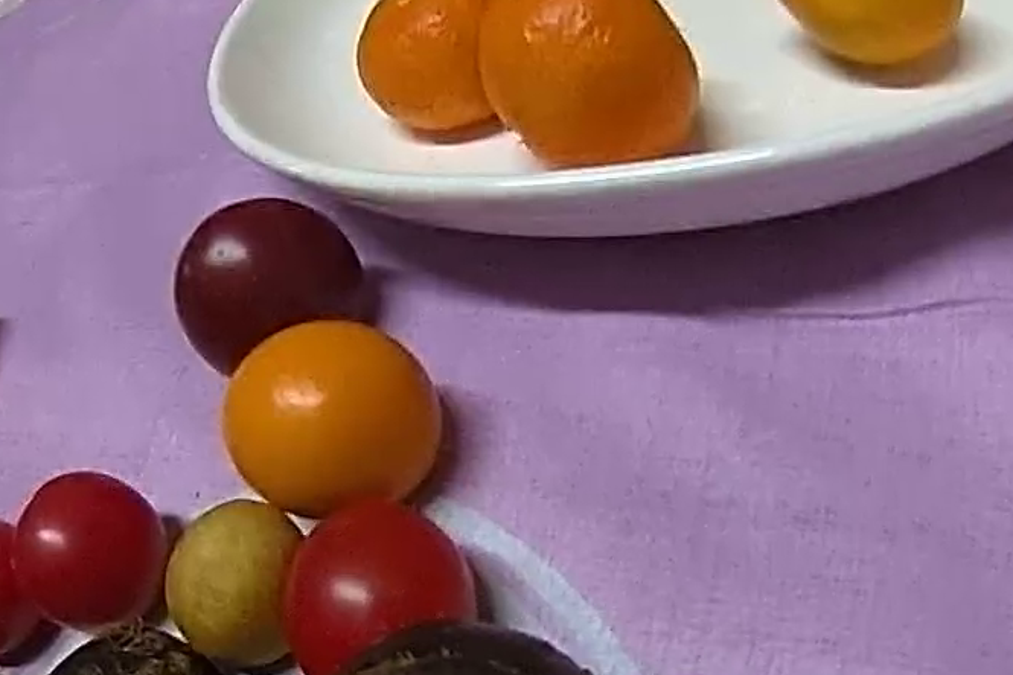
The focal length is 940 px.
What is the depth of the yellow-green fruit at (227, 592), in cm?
14.9
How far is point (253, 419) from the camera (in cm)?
15.0
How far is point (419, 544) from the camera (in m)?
0.131
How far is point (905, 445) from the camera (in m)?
0.135
